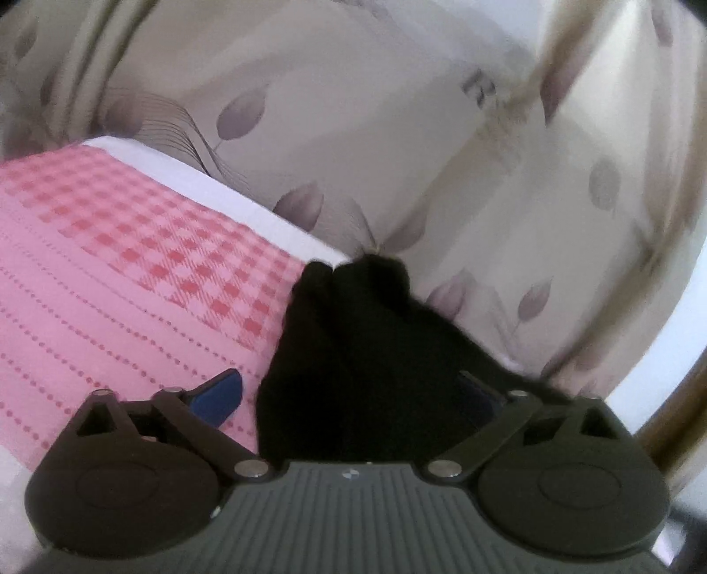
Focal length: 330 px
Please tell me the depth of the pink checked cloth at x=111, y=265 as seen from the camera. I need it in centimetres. 17.4
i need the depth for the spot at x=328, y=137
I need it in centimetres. 37.3
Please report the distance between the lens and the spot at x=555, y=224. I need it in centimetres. 41.6
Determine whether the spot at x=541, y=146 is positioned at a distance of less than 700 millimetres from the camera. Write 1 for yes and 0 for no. 1
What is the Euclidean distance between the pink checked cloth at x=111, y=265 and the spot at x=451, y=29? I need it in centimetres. 44.0
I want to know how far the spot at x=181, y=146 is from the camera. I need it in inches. 14.4
